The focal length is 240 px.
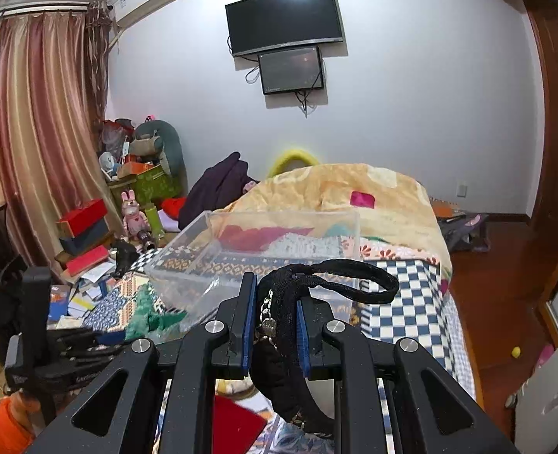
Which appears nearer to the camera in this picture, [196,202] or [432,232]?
[432,232]

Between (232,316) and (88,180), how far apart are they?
1994 millimetres

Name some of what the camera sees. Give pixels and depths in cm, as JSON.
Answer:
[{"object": "beige blanket", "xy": [339, 195], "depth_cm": 79.7}, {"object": "black bag", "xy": [286, 338], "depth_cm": 9.8}, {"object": "box", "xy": [239, 260], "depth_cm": 39.6}]

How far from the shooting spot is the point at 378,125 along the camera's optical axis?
1.383 m

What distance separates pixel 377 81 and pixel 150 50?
178.6 cm

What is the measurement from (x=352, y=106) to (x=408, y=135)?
430 mm

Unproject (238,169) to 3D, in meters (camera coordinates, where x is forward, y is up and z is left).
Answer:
(1.077, 0.265, 0.185)

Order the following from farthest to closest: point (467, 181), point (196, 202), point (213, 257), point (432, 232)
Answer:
point (467, 181) → point (196, 202) → point (432, 232) → point (213, 257)

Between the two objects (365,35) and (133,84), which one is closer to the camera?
(365,35)

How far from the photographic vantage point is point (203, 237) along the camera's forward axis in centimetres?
39.7

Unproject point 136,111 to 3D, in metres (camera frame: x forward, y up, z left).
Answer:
(1.681, 1.025, 1.264)

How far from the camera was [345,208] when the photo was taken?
73.0cm

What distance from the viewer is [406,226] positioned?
63.4 centimetres

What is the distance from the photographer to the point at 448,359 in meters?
0.179

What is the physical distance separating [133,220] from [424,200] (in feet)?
4.299

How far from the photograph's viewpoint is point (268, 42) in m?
1.201

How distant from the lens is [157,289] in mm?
292

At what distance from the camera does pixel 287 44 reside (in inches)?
46.64
